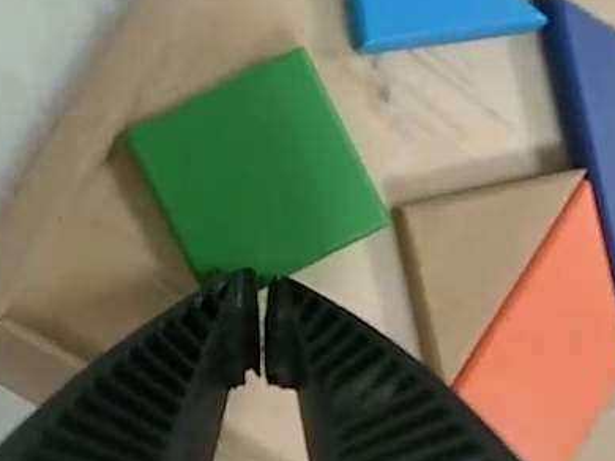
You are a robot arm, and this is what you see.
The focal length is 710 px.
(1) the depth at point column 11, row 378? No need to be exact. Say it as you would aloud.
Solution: Thirteen centimetres.
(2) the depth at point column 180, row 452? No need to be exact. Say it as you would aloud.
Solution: Nine centimetres.
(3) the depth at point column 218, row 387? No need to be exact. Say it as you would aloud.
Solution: Eleven centimetres.
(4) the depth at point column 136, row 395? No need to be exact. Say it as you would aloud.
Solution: Ten centimetres.
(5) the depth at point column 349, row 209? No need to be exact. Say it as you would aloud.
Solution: Thirteen centimetres.
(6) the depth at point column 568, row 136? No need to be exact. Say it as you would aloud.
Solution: Fourteen centimetres.
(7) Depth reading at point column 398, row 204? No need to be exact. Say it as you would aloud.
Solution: Fourteen centimetres.
